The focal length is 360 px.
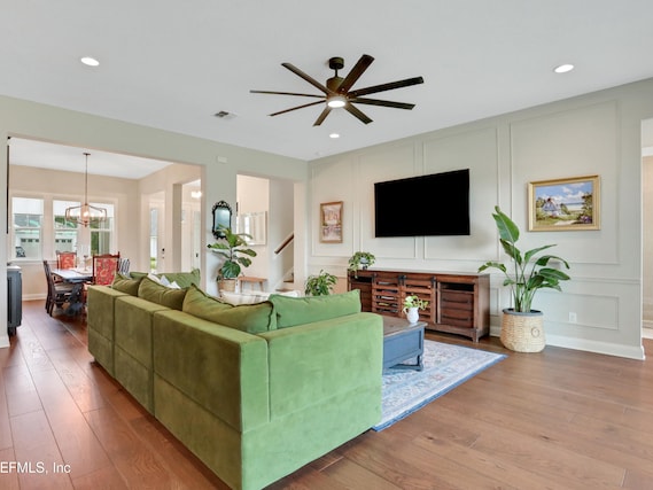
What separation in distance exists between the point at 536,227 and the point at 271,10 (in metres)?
3.87

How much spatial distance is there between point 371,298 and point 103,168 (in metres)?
6.64

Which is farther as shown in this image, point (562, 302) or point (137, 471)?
point (562, 302)

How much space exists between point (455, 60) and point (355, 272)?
3.32 metres

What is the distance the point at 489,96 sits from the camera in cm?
425

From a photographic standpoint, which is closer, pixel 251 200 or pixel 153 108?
pixel 153 108

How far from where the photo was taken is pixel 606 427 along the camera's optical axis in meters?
2.44

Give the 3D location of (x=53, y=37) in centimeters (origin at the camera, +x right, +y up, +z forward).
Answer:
(-225, 171, 286)

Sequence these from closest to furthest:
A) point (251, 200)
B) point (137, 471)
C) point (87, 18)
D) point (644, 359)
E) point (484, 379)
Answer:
point (137, 471) < point (87, 18) < point (484, 379) < point (644, 359) < point (251, 200)

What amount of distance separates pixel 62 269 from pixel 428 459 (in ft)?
26.0

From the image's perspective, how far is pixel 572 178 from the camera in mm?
4302

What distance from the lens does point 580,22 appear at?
283cm

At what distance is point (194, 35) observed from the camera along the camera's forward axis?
2.88 meters

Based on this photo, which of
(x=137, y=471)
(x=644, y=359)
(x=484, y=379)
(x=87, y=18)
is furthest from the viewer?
(x=644, y=359)

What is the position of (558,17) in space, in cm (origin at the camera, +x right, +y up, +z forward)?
(173, 170, 277)

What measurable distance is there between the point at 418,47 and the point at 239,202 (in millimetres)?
6512

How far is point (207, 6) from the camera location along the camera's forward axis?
2.53m

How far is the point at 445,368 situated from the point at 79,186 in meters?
8.94

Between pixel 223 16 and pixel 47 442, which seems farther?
pixel 223 16

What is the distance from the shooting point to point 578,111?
4.28 m

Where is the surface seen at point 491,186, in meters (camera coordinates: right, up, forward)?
(2.22, 0.79, 4.95)

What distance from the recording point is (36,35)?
283 cm

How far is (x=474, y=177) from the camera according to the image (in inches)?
201
